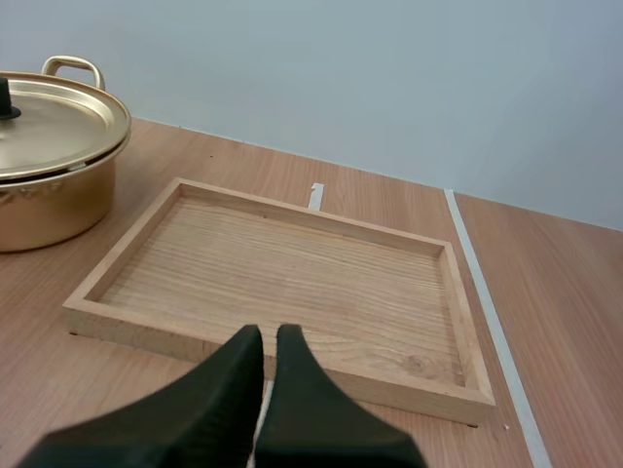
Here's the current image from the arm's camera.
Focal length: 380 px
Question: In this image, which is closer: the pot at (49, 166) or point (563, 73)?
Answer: The pot at (49, 166).

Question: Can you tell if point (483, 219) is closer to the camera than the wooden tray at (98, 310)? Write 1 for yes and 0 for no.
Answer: 0

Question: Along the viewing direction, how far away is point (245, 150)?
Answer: 46.2 centimetres.

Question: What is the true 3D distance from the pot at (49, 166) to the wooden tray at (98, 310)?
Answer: 9.8 centimetres.

